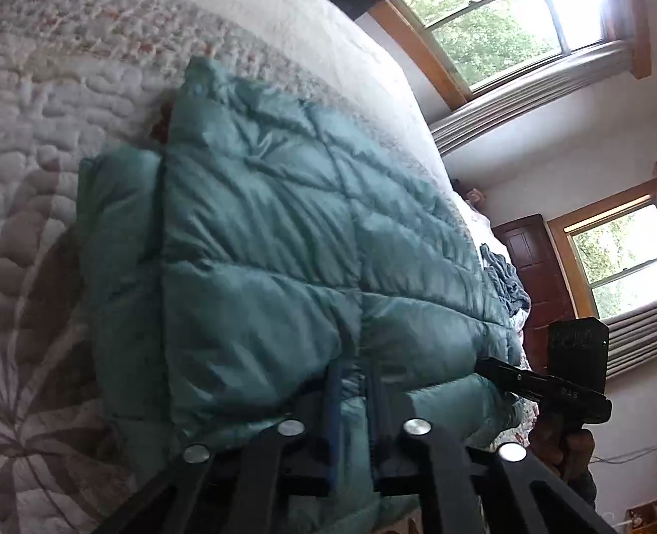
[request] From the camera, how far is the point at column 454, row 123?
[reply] It's about 6.8ft away.
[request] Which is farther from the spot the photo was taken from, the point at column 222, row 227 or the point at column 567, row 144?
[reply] I think the point at column 567, row 144.
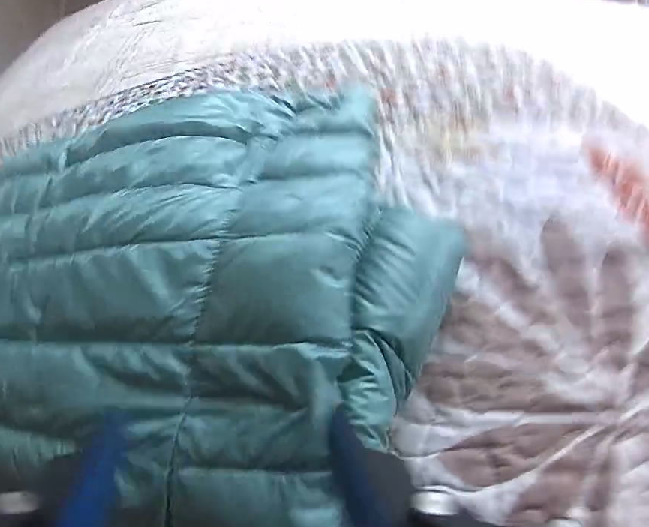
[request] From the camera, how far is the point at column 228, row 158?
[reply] It's about 0.9ft away.
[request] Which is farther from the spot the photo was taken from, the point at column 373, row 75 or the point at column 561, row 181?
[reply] I think the point at column 373, row 75.
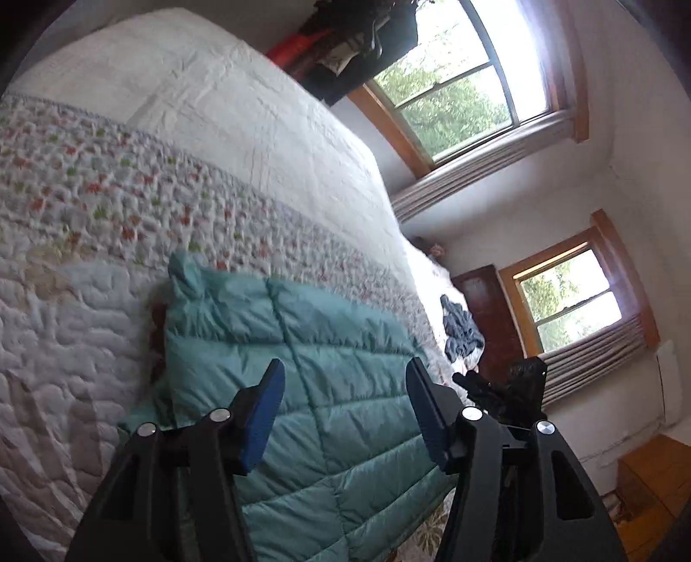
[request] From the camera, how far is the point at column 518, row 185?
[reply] It's about 7.3ft away.
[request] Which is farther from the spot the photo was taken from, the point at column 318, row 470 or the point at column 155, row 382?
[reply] I think the point at column 318, row 470.
